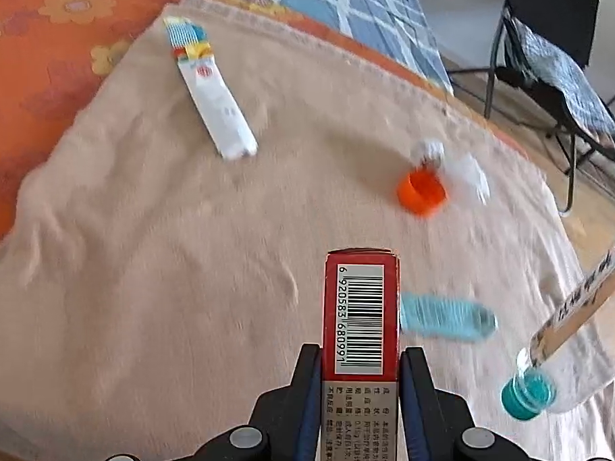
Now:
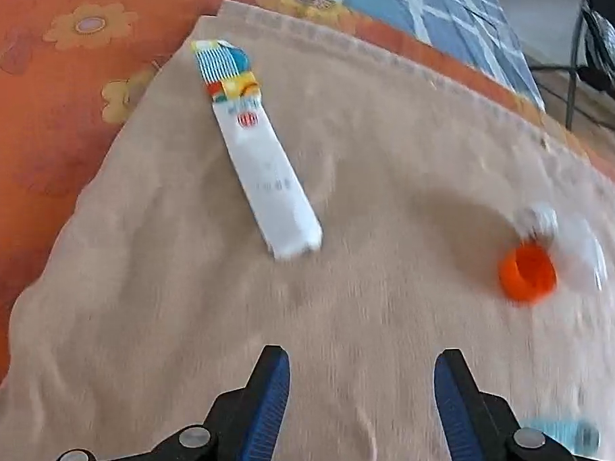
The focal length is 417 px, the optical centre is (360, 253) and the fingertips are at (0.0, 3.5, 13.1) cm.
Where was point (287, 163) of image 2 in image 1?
[232, 100]
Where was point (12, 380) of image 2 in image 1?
[15, 233]
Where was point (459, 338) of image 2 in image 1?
[364, 232]
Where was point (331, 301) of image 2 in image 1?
[263, 190]
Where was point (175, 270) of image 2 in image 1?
[149, 162]
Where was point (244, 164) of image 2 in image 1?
[201, 99]
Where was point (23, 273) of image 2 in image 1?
[30, 164]
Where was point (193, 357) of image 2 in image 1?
[160, 214]
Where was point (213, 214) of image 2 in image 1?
[178, 131]
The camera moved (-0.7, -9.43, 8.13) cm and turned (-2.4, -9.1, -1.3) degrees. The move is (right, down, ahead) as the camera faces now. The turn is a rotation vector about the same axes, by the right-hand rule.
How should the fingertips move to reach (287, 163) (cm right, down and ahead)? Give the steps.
Match in image 1: (232, 100)
Lens distortion: too large to triangulate
Depth ~ 27.4 cm
Right of the camera ~ -4.9 cm
Down from the camera ~ -6.1 cm
From the fingertips = (right, down, depth) - fingertips = (-4.9, -6.1, 27.4) - (0.0, 3.5, 13.1) = (-4.9, -9.6, 14.3) cm
Between the fingers? no
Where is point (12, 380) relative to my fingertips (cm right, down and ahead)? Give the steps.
Match in image 1: (15, 233)
Lens distortion: too large to triangulate
Depth ~ 15.0 cm
Right of the camera ~ -17.9 cm
Down from the camera ~ 6.5 cm
From the fingertips = (right, down, depth) - fingertips = (-17.9, 6.5, 15.0) - (0.0, 3.5, 13.1) = (-17.9, 3.0, 1.9) cm
Between the fingers? no
